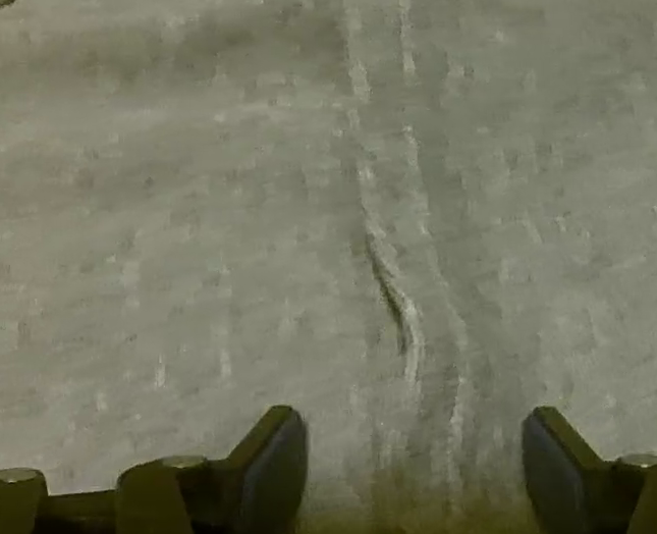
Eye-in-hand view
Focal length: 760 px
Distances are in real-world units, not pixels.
The point at 570,432 and the point at 141,497 are 70 millimetres apart.
The point at 119,94 and the point at 570,159 are 127 millimetres apart.
The point at 63,406 and the point at 609,265 are 132 millimetres apart.
In terms of distance to the camera, between the point at 141,497 and the point at 63,406 the larger belongs to the point at 63,406.
Checking the point at 570,159 against the point at 505,298, the farther from the camera turns out to be the point at 570,159.
Seen from the camera, the point at 119,94 lies at a depth of 213 millimetres.
